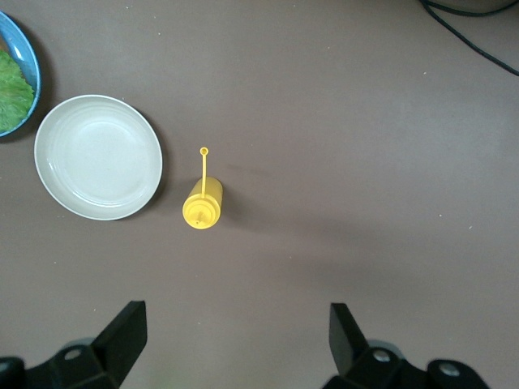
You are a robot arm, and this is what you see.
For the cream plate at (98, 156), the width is 19.7 cm.
